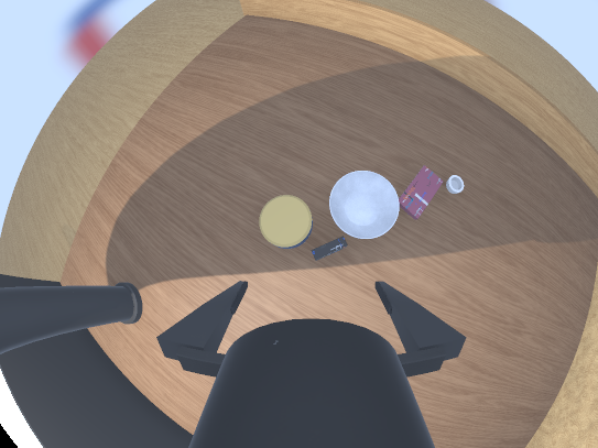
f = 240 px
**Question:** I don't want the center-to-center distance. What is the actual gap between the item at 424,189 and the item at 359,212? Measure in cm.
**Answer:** 1.2

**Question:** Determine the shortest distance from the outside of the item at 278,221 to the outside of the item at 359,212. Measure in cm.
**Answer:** 3.0

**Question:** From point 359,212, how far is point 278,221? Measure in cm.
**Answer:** 13.7

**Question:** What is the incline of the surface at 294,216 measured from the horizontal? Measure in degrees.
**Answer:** 0

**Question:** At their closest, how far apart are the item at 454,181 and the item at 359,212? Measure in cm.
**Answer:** 11.9

